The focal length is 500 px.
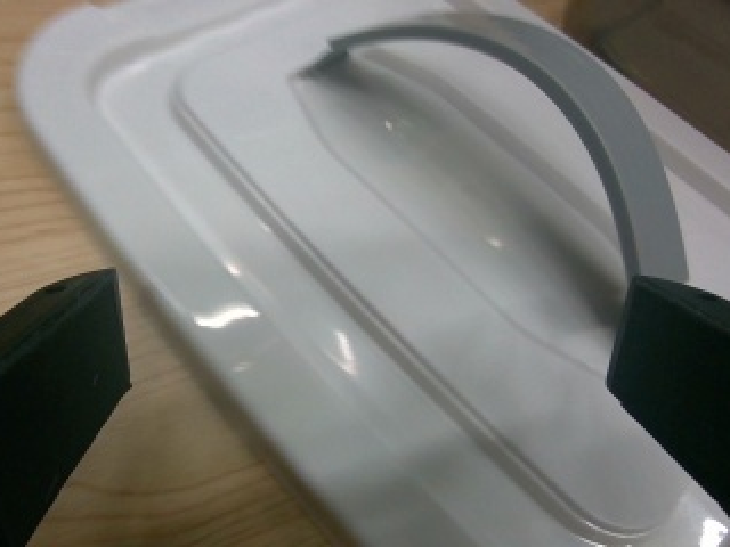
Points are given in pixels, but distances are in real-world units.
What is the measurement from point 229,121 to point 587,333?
122 mm

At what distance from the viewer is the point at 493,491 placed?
11.5 cm

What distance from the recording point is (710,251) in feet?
0.544

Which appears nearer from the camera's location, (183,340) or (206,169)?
(183,340)

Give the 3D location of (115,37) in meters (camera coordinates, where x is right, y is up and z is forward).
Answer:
(-0.082, 0.078, 0.156)

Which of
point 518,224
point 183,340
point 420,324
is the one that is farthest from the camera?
point 518,224

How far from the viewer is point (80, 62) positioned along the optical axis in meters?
0.144

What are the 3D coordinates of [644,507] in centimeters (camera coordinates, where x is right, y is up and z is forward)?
(6.4, -5.4, 11.8)

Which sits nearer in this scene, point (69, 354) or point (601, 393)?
point (69, 354)

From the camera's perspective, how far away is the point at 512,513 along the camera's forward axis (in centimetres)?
11.3

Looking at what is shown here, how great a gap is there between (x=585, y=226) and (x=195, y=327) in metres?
0.121

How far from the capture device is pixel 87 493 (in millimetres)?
97

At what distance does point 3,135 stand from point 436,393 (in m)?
0.139

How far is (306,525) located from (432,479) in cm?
2.9

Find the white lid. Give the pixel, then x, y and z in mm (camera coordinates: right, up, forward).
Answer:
(409, 283), at (12, -3, 138)

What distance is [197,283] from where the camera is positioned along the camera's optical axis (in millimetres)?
117

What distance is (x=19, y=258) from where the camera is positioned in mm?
117

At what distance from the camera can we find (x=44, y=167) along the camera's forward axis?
0.130 metres
